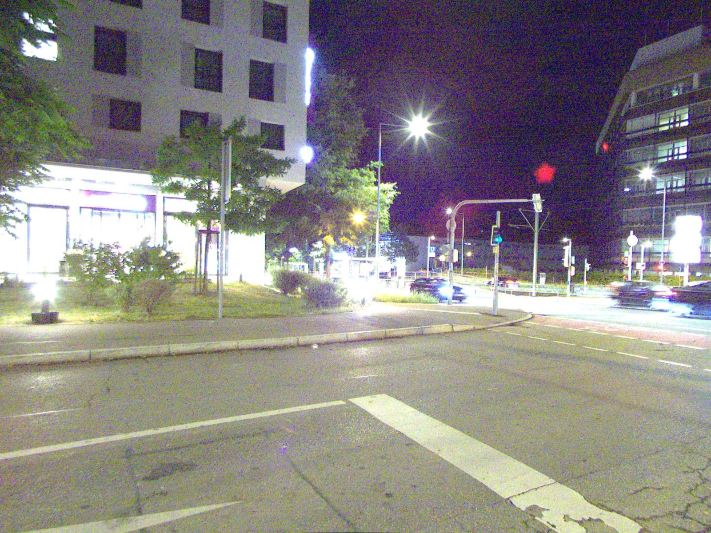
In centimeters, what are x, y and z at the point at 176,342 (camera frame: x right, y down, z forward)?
(-282, 116, 688)

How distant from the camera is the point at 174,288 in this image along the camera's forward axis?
1415cm

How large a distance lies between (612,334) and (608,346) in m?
2.06

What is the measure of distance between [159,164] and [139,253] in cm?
372

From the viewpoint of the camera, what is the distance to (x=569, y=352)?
7.94 meters

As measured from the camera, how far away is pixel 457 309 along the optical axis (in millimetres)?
14226

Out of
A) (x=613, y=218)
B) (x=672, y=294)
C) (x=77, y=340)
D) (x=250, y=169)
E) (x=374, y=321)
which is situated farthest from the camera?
(x=613, y=218)

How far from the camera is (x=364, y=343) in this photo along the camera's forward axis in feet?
26.7

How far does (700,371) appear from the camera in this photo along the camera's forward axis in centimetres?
663

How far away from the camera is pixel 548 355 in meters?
7.55

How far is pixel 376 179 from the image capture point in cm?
2845

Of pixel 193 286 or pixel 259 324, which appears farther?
pixel 193 286

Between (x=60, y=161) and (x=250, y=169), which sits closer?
(x=250, y=169)

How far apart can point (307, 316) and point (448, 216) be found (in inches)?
556

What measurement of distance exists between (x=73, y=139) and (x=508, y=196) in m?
20.7

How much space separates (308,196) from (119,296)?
23539mm

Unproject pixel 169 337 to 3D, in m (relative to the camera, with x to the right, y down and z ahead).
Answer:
(-3.07, 1.13, 7.20)

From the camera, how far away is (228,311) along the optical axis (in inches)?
398

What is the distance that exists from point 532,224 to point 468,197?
1856 cm

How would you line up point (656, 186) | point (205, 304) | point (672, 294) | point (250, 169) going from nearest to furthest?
1. point (205, 304)
2. point (250, 169)
3. point (672, 294)
4. point (656, 186)

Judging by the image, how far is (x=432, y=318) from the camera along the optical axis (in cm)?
1101

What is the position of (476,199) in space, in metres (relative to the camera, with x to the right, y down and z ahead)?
(6.36, -3.39, 23.05)

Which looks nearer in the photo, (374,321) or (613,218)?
(374,321)
